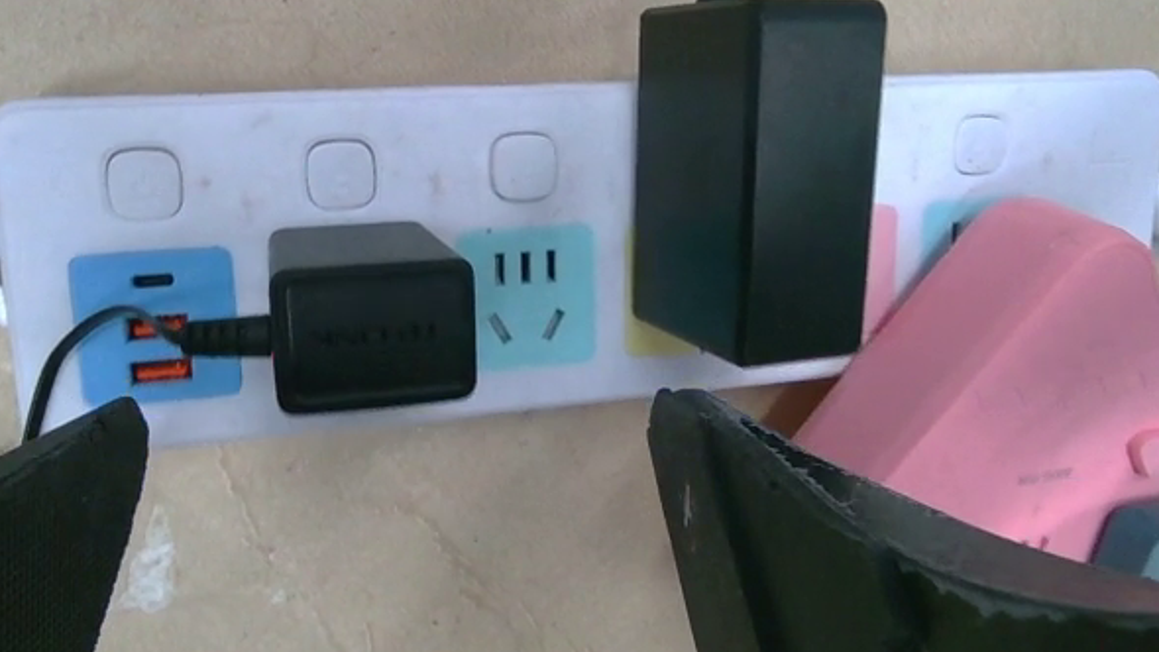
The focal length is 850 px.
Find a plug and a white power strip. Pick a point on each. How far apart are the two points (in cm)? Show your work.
Plug: at (759, 101), depth ≈ 15.5 cm
White power strip: at (497, 163), depth ≈ 19.3 cm
Difference across the image ≈ 4.7 cm
Depth difference = 19.3 − 15.5 = 3.8 cm
Total distance = √(difference across the image² + depth difference²) = √(4.7² + 3.8²) = 6.0 cm
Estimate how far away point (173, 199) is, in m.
0.180
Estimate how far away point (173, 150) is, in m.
0.178
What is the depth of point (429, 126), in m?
0.189
